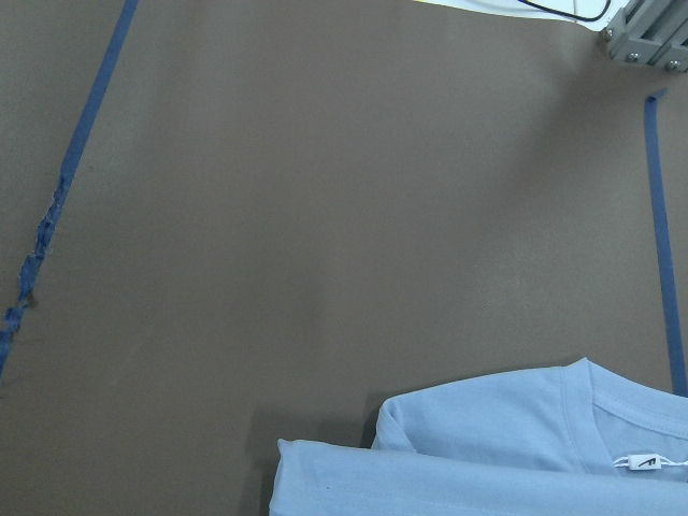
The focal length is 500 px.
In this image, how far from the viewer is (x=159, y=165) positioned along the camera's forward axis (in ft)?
1.07

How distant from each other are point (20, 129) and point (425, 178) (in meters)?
0.27

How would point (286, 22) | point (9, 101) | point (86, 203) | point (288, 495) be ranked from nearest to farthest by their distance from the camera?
point (288, 495), point (86, 203), point (9, 101), point (286, 22)

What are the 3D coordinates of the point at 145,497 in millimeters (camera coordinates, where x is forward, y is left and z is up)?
(260, 103, -123)

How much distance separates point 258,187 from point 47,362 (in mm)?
160

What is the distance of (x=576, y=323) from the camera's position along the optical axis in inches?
12.41

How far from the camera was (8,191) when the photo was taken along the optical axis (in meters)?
0.31

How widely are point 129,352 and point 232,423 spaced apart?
7.2 cm

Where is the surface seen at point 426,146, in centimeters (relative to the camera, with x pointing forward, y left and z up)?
(35.2, -5.8, 8.0)

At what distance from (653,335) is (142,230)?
32.8 cm

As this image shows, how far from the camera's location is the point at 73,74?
346 mm

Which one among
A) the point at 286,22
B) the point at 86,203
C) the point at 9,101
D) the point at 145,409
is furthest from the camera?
the point at 286,22

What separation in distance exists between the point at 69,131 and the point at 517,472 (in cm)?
34.9

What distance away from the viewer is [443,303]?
0.31m

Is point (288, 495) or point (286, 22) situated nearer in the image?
point (288, 495)

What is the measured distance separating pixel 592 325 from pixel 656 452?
7.9cm

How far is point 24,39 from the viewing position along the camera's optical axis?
0.35 meters

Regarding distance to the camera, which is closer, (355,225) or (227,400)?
(227,400)

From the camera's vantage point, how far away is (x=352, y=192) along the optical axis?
0.33 metres

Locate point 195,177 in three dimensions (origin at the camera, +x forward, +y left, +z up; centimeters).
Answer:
(32.7, 9.8, 5.4)

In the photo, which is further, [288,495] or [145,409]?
[145,409]

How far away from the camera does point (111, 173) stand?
32.2 cm

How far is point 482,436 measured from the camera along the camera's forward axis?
0.932 ft
